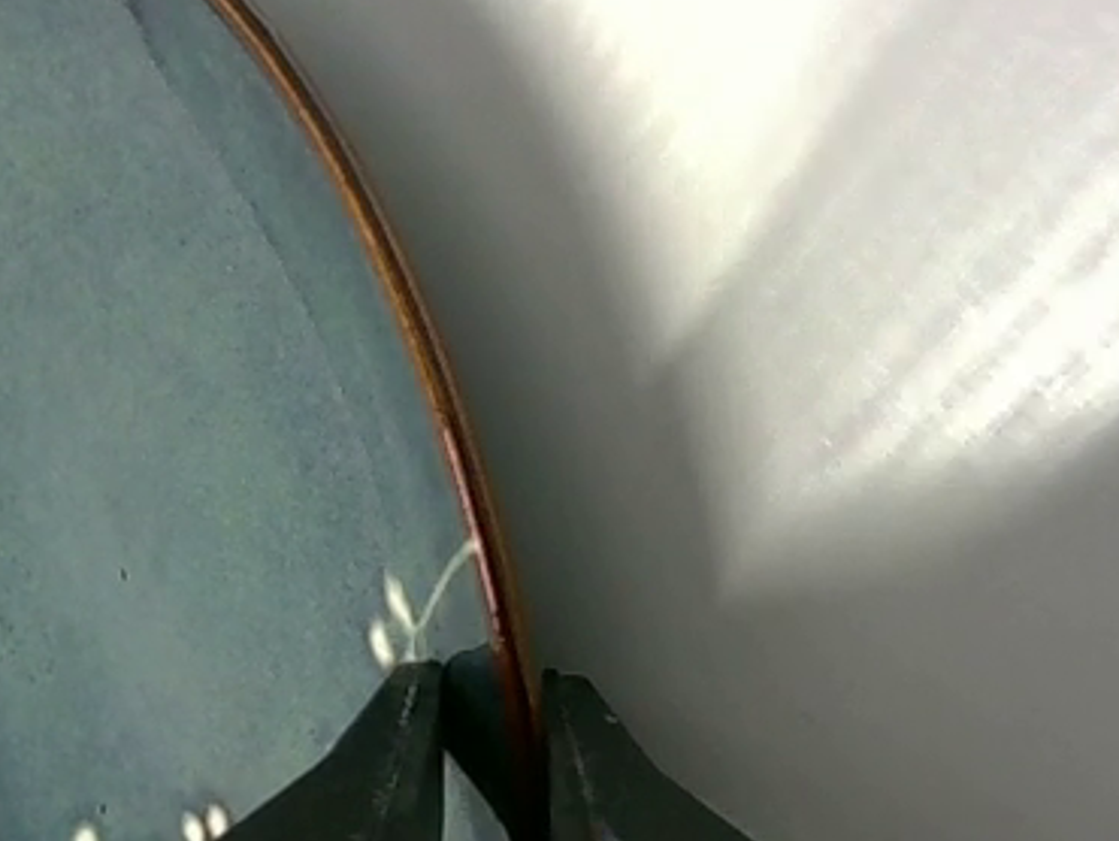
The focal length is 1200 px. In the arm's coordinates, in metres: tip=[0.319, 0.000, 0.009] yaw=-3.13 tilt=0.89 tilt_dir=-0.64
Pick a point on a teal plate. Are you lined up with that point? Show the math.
Teal plate: at (164, 479)
Going straight down, the gripper lands at: (536, 674)
Gap right in the image ≈ -0.080 m
Gap up in the image ≈ 0.010 m
Image right, in the arm's axes = (cos(yaw), sin(yaw)) = (cos(-3.13), sin(-3.13)) = (-1.000, -0.012)
Image up, in the arm's axes = (-sin(yaw), cos(yaw)) = (0.012, -1.000)
Move = gap right × image right + gap up × image up = -0.080 × (-1.000, -0.012) + 0.010 × (0.012, -1.000) = (0.080, -0.009) m
Goal = tip + move = (0.319, 0.000) + (0.080, -0.009) = (0.399, -0.009) m
Distance to move = √(0.080² + (-0.009)²) = 0.081 m
Lined up (within 0.02 m)? 0.081 ≥ 0.02, so no
